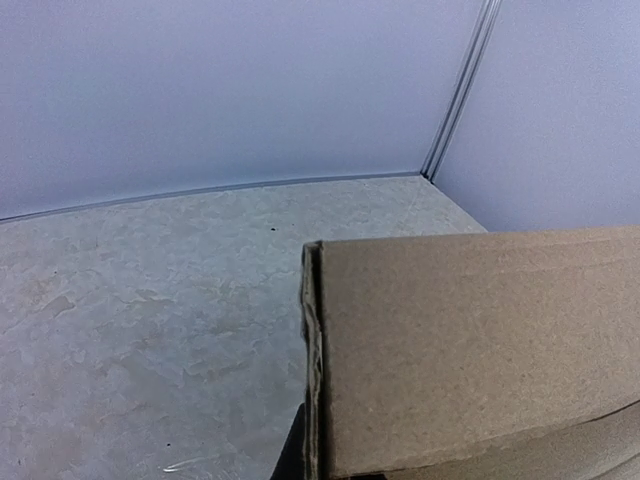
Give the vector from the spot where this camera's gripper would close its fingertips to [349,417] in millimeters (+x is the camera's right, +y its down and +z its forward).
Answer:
(3, -24, -45)

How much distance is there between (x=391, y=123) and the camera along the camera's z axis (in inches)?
29.33

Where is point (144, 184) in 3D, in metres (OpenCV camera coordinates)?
(-0.300, -0.095, 0.545)

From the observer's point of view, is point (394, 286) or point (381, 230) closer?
point (394, 286)

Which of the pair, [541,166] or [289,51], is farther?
[541,166]

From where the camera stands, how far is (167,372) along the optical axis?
0.31m

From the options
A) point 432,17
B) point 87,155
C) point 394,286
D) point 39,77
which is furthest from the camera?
point 432,17

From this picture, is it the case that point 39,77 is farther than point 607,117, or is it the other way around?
point 607,117

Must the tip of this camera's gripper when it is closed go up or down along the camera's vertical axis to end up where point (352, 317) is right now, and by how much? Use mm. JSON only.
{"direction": "up", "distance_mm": 37}

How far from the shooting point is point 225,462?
26.0 centimetres

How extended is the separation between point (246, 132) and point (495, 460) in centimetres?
60.7

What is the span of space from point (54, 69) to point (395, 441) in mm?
554

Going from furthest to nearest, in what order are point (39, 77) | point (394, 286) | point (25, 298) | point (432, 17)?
point (432, 17), point (39, 77), point (25, 298), point (394, 286)

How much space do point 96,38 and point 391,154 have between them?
65.5 centimetres

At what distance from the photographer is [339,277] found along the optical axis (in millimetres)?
68

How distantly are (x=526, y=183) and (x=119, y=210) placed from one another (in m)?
0.79

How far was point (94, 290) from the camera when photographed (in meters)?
0.36

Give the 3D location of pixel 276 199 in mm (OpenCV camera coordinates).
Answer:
(-77, -71, 607)

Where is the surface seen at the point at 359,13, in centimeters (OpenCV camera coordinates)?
(6.7, -40.0, 53.2)

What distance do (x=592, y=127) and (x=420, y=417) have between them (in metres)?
0.74

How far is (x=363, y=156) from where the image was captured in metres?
0.77

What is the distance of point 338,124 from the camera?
67.4cm

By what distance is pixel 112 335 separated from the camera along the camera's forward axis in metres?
0.33

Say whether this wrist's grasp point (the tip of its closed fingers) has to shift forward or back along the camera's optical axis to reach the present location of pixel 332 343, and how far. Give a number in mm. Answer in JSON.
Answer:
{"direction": "back", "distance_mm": 36}

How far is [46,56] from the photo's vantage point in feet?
1.08

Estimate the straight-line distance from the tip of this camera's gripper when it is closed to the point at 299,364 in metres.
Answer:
0.28

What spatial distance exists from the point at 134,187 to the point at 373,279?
1.905ft
